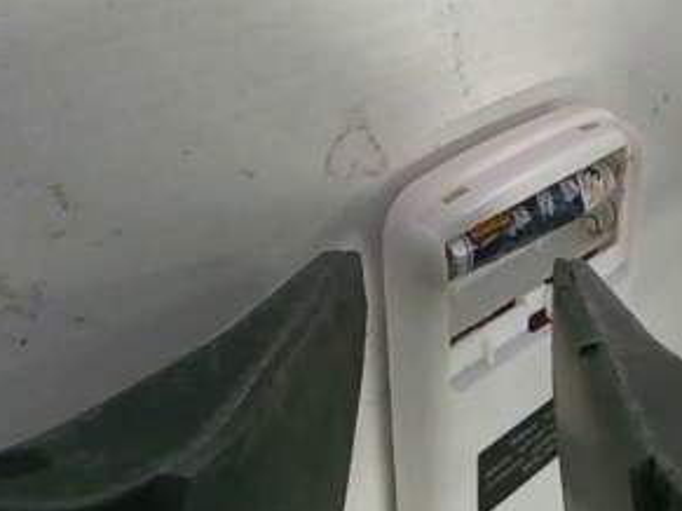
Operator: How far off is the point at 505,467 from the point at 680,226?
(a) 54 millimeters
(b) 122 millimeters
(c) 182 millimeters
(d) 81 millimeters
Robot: d
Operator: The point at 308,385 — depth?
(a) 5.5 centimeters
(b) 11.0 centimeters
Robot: b
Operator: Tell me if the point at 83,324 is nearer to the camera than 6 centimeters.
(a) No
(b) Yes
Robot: a
